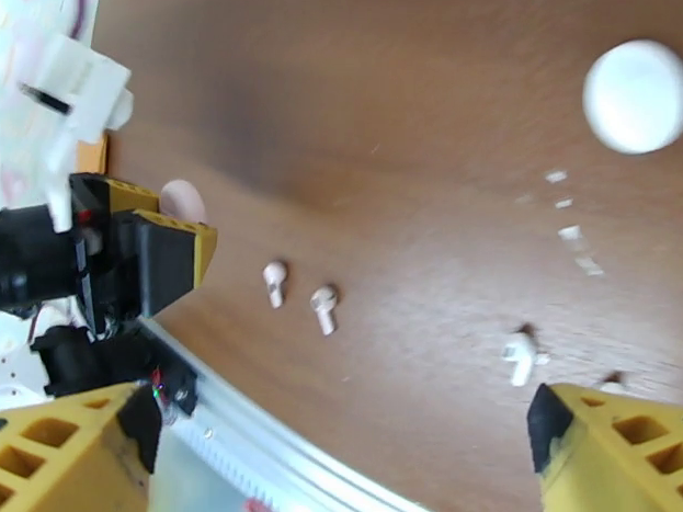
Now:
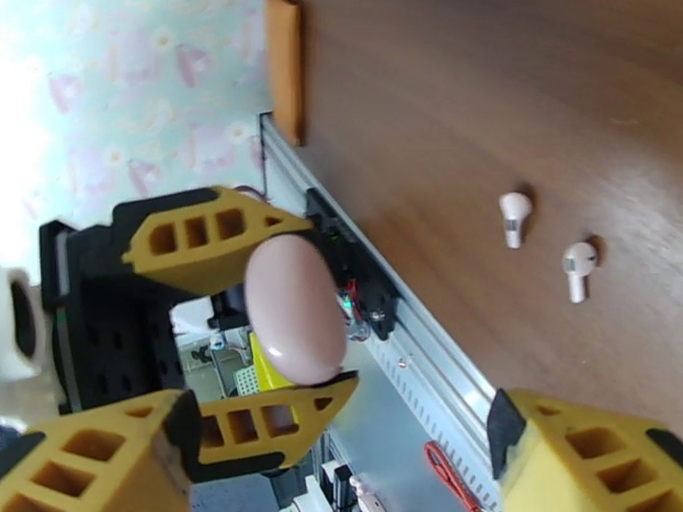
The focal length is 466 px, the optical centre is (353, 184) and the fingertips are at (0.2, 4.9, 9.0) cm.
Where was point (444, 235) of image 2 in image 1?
[225, 311]
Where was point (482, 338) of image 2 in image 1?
[270, 388]
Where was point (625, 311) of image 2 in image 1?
[365, 330]
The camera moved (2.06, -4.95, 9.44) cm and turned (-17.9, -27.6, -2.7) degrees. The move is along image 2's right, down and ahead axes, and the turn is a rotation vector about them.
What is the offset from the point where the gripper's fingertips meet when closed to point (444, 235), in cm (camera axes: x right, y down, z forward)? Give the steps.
In image 1: (225, 311)
Lens distortion: too large to triangulate
Depth ~ 30.8 cm
Right of the camera ~ 6.2 cm
Down from the camera ~ 3.4 cm
Offset = (right, down, depth) - fingertips = (6.2, 3.4, 30.8) - (0.2, 4.9, 9.0) = (6.0, -1.5, 21.8) cm
Is that point where the fingertips would close? no
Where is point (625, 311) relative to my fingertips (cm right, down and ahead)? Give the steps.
In image 1: (365, 330)
Lens distortion: too large to triangulate
Depth ~ 17.6 cm
Right of the camera ~ 12.4 cm
Down from the camera ~ 5.8 cm
Offset = (right, down, depth) - fingertips = (12.4, 5.8, 17.6) - (0.2, 4.9, 9.0) = (12.2, 0.9, 8.6) cm
Is that point where the fingertips would close? no
